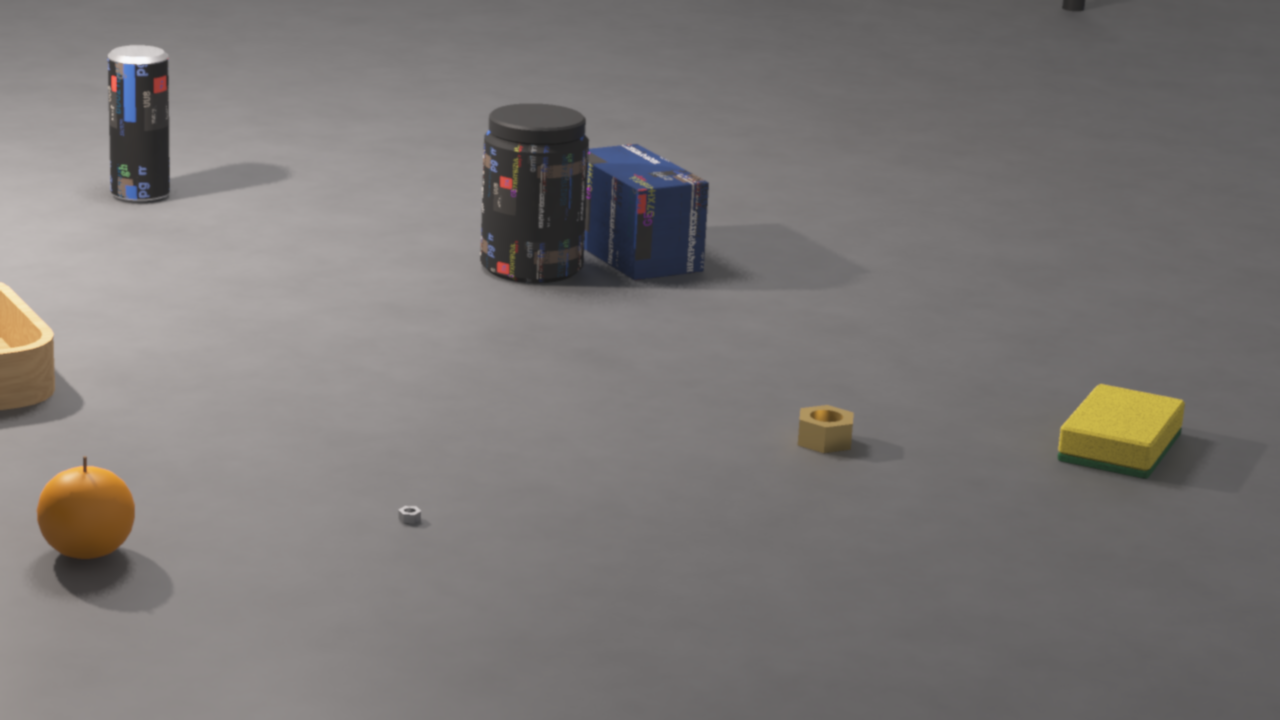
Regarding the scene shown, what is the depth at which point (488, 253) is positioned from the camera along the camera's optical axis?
2210 mm

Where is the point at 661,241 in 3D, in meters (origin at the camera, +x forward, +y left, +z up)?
(2.225, -0.018, 0.100)

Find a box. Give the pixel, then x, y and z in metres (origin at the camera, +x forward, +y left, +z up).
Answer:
(644, 213), at (2.207, -0.004, 0.123)

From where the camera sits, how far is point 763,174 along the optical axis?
2547 mm

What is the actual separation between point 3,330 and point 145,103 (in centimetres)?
38.4

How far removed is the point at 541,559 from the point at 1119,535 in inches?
15.58

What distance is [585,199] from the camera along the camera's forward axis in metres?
2.211

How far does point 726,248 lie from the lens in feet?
7.617

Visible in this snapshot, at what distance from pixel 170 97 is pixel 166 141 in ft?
1.188

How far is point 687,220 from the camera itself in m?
2.231

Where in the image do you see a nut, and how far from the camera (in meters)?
(825, 429), 1.876 meters

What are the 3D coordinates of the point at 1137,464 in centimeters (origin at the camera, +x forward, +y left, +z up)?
(186.6, -35.3, -7.4)

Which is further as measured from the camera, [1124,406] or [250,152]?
[250,152]

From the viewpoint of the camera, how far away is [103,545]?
1.636 m

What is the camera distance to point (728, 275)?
2.251m

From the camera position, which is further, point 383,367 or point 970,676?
point 383,367

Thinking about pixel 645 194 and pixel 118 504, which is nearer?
pixel 118 504

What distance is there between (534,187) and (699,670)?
0.707 metres

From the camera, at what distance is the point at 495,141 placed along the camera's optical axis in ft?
7.141
